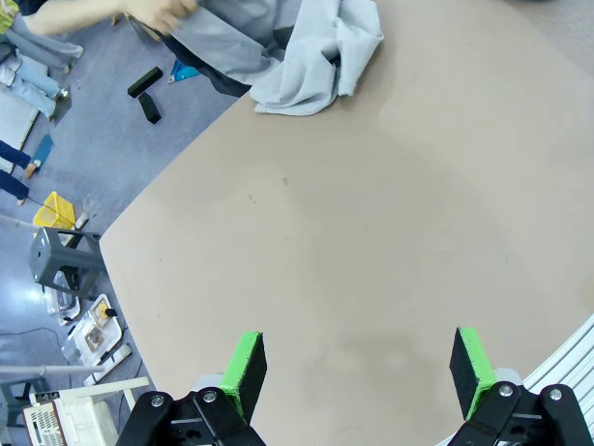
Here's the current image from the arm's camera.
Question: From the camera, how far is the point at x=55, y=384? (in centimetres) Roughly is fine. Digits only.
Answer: 176

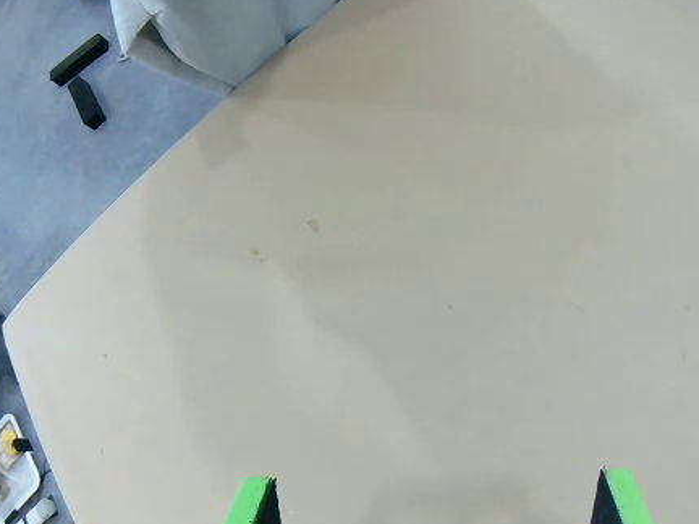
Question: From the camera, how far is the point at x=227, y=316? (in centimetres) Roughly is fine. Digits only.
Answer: 49

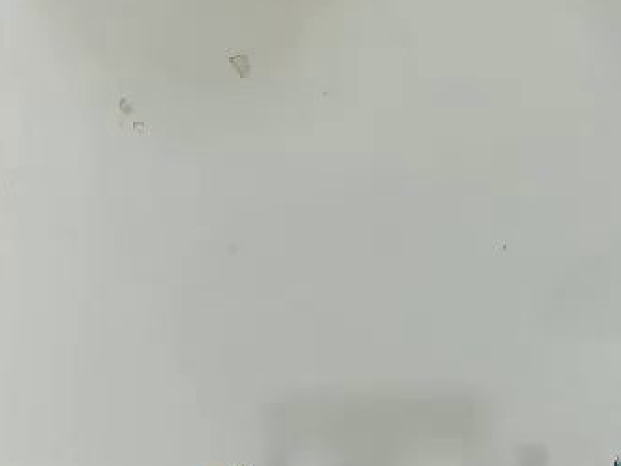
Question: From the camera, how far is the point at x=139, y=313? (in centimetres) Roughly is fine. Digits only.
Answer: 27

